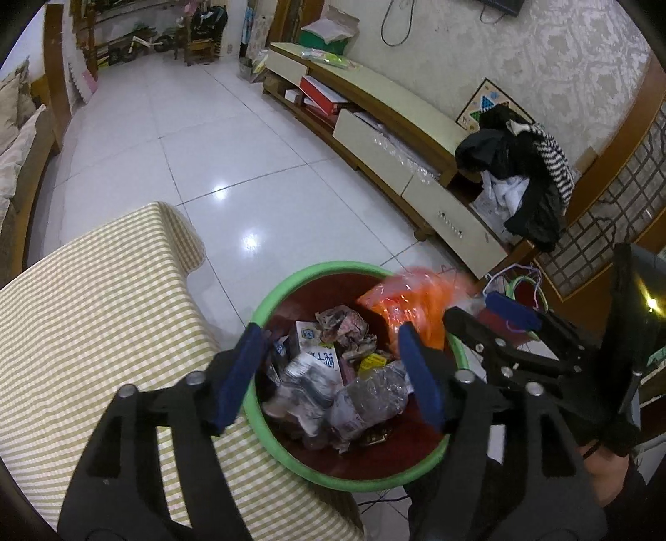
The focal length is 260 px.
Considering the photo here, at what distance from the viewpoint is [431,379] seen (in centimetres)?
7.7

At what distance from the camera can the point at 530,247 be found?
2.233 feet

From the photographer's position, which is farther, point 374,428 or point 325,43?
point 325,43

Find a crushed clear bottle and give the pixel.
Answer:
(371, 400)

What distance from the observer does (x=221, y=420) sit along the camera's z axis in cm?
6.3

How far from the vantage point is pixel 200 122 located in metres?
1.172

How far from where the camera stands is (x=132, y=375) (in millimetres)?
176

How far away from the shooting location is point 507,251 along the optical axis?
761mm

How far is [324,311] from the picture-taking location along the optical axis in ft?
1.065

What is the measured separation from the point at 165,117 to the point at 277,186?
0.995 m

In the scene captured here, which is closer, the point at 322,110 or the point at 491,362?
the point at 491,362

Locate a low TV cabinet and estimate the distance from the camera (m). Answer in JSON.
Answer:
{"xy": [400, 137], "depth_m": 0.956}

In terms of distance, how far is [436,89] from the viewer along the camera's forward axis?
101.4 centimetres

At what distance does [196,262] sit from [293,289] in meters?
0.310

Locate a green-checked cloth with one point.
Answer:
(96, 316)

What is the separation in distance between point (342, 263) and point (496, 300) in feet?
0.529

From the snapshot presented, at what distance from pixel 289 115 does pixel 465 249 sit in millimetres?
1265

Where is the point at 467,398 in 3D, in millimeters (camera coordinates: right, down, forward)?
(41, 42, 62)

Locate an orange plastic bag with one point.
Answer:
[412, 304]

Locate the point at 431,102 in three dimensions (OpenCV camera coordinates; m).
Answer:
(0.520, -0.827, 1.073)
